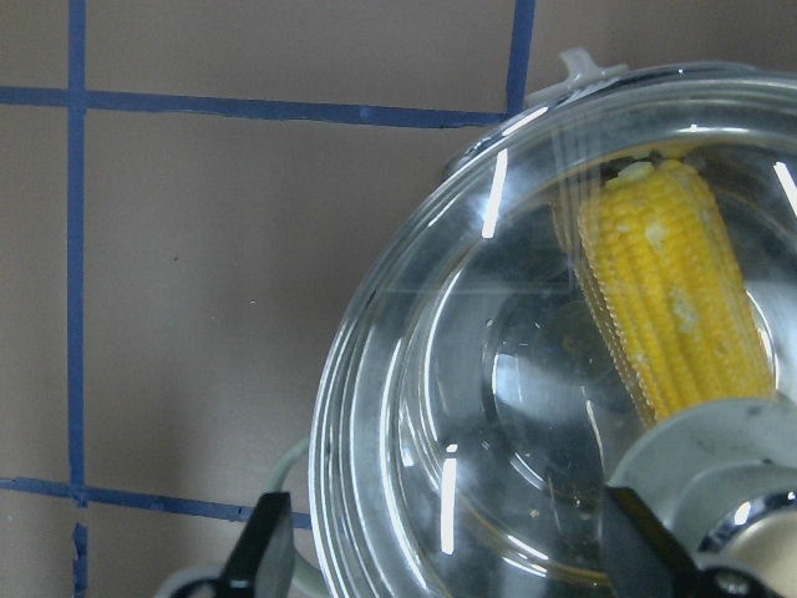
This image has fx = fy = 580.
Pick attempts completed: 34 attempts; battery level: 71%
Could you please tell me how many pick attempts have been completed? 34 attempts
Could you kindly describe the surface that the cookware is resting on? It is a brownish-grey surface marked with a grid of blue lines.
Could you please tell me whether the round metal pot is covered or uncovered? Covered with a clear lid
Is it a move to the right to line the TCP up with the knob located at column 730, row 497? yes
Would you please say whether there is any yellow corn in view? Yes, there is a piece of yellow corn in view.
